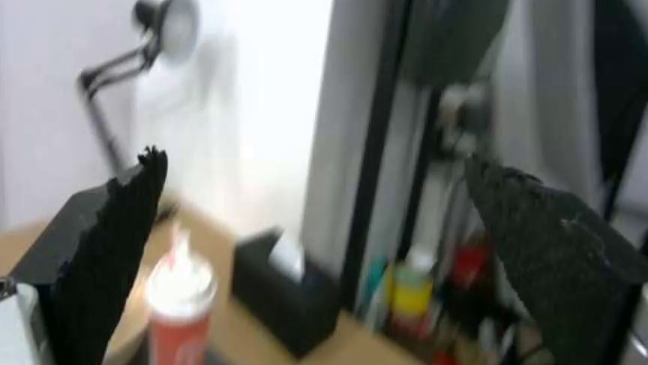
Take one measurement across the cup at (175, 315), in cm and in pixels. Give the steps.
True size ≈ 7.3 cm
Edges: (148, 315), (210, 315)
Apparent size = 210 - 148 = 62 px
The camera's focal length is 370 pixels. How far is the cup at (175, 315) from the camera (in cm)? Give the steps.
Distance from the camera = focal length * true size / apparent size = 370 * 7.3 / 62 = 43.6 cm
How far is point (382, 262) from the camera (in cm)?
106.2
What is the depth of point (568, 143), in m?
1.485
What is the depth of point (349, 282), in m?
0.961
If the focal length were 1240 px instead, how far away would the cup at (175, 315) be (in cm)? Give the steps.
Distance from the camera = focal length * true size / apparent size = 1240 * 7.3 / 62 = 146.0 cm
